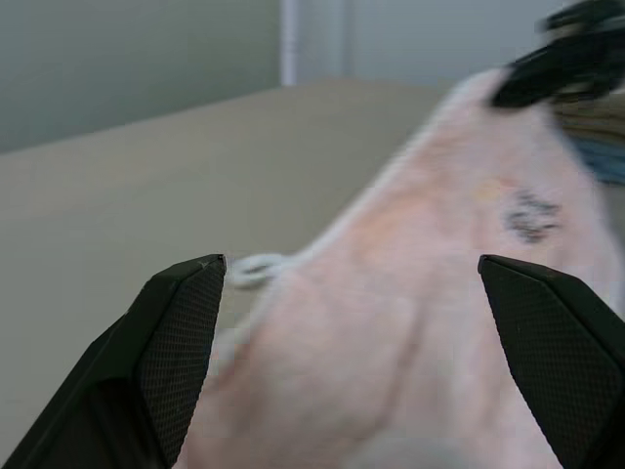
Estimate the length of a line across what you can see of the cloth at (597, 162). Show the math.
Actual size ≈ 3.5 cm
Edge pixels: (596, 176), (600, 142)
Apparent size = sqrt((600 - 596)^2 + (176 - 142)^2) = 34 px
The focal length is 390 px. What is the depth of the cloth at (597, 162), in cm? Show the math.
Depth = focal length * actual size / apparent size = 390 * 3.5 / 34 = 40.1 cm
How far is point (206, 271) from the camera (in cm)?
9.0
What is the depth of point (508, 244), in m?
0.269
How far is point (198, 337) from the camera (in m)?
0.083
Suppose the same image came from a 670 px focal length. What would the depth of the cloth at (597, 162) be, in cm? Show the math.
Depth = focal length * actual size / apparent size = 670 * 3.5 / 34 = 69.0 cm
